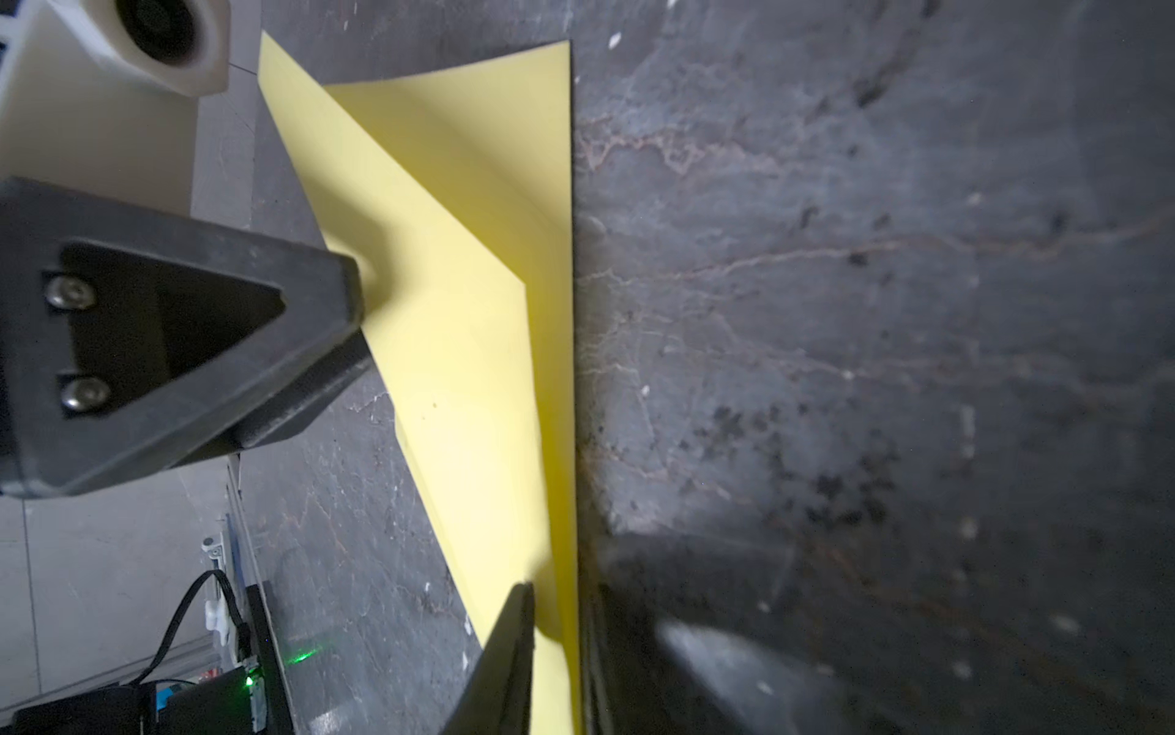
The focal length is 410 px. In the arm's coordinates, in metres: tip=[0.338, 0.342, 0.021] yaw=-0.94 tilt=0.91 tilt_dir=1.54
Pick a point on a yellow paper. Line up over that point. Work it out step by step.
Yellow paper: pixel (467, 330)
Where the gripper would land: (566, 599)
Offset right in the image ≈ -0.022 m
Offset up in the image ≈ 0.060 m
Image right, in the arm's axes = (cos(yaw), sin(yaw)) = (cos(-0.94), sin(-0.94)) = (0.590, -0.808)
Image up, in the arm's axes = (-sin(yaw), cos(yaw)) = (0.808, 0.590)
Move = offset right · image right + offset up · image up = -0.022 · (0.590, -0.808) + 0.060 · (0.808, 0.590) = (0.036, 0.053) m
Goal = tip + move = (0.338, 0.342) + (0.036, 0.053) = (0.374, 0.395) m
Distance to move = √(0.036² + 0.053²) = 0.064 m
Already lined up (within 0.02 m)? 0.064 ≥ 0.02, so no
